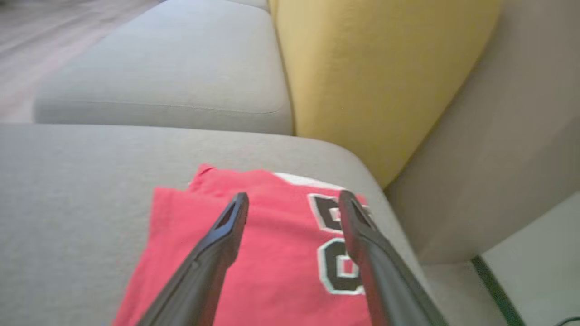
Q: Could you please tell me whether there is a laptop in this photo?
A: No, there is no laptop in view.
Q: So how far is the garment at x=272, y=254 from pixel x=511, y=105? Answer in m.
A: About 0.489 m apart.
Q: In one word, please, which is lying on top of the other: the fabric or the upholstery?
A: Fabric
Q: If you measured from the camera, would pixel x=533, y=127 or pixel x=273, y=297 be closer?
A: That's pixel x=273, y=297.
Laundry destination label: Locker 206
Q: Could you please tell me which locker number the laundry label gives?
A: Locker 206
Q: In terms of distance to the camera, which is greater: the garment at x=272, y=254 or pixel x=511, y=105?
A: Pixel x=511, y=105 is further.
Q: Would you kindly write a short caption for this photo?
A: A gripper reaches towards a red fabric item with black-and-white markings on grey upholstery beside a yellow cushion.
